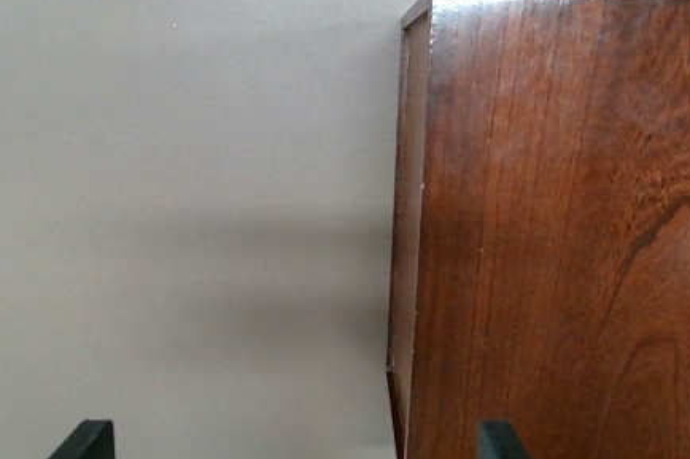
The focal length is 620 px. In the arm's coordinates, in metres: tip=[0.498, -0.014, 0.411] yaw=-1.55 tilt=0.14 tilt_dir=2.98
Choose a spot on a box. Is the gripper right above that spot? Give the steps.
Box: at (616, 243)
Where the gripper would land: (335, 166)
Offset right in the picture ≈ 0.173 m
Offset up in the picture ≈ -0.013 m
Picture right, in the arm's axes = (cos(yaw), sin(yaw)) = (cos(-1.55), sin(-1.55)) = (0.021, -1.000)
Picture up, in the arm's axes = (-sin(yaw), cos(yaw)) = (1.000, 0.021)
Move = offset right × picture right + offset up × picture up = 0.173 × (0.021, -1.000) + (-0.013) × (1.000, 0.021) = (-0.009, -0.173) m
New position = tip + move = (0.498, -0.014) + (-0.009, -0.173) = (0.489, -0.187) m
Length of the move = √((-0.009)² + (-0.173)²) = 0.173 m
Lined up (within 0.02 m)? 0.173 ≥ 0.02, so no
